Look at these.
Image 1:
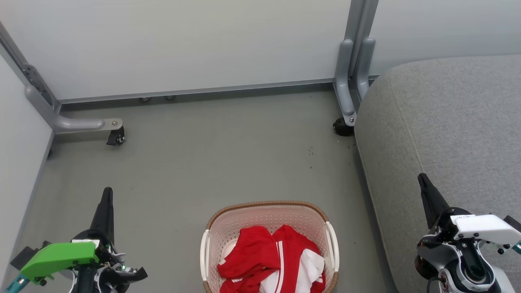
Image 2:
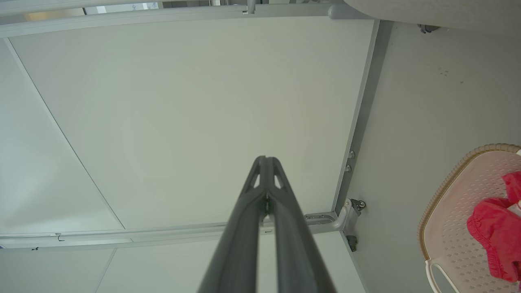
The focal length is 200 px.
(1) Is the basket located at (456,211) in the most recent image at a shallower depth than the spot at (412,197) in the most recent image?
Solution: Yes.
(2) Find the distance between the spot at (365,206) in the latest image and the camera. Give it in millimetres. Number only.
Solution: 901
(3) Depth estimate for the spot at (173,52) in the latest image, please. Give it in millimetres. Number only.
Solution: 648
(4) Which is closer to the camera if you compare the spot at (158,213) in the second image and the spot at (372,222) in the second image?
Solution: spot at (372,222) in the second image
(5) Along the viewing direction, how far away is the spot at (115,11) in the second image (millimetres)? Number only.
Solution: 583
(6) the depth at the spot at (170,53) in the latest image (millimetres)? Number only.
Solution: 649
